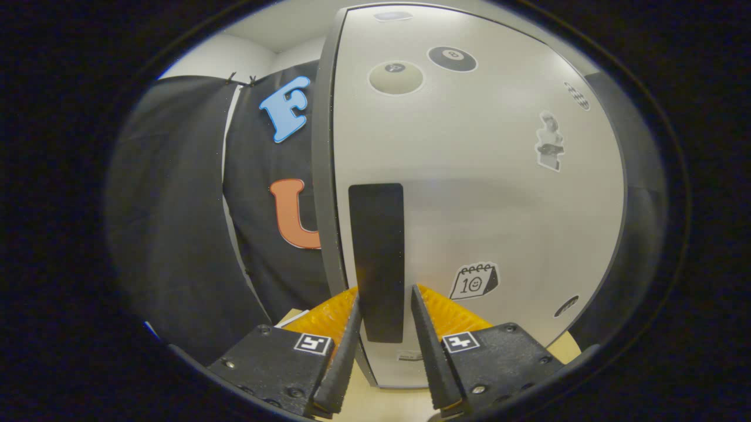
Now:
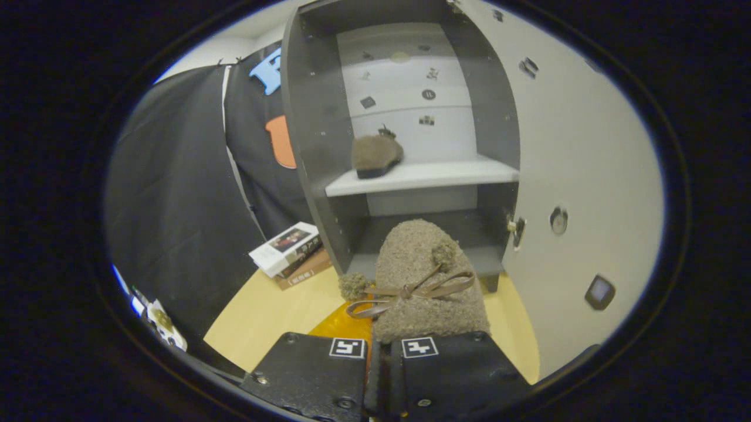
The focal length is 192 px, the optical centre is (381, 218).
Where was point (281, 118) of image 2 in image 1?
[295, 181]
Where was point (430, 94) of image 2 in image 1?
hidden
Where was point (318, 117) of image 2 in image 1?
hidden
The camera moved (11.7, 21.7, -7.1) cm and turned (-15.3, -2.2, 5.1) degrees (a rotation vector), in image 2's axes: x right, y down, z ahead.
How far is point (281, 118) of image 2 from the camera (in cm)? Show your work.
Match in image 1: (295, 181)
Lens distortion: too large to triangulate
Depth ≈ 65.4 cm
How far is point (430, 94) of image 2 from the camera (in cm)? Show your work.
Match in image 1: hidden, so can't triangulate
Depth ≈ 39.0 cm
